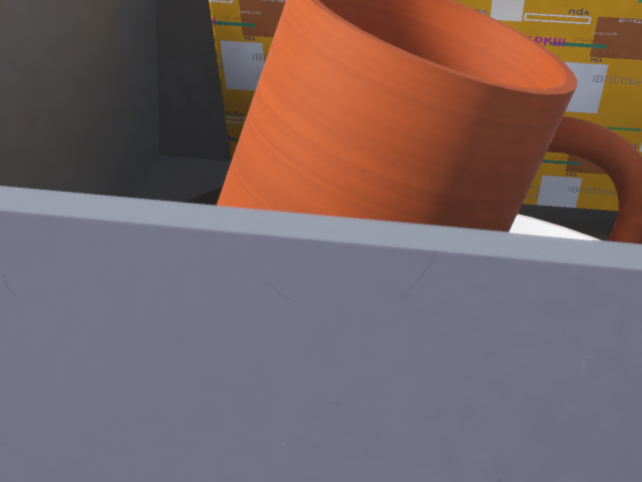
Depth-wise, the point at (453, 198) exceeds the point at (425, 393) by 7 centimeters.
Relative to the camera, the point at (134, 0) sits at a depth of 56 centimeters.
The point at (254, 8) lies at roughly 47 centimeters from the camera.
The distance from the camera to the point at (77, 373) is 23 centimeters.
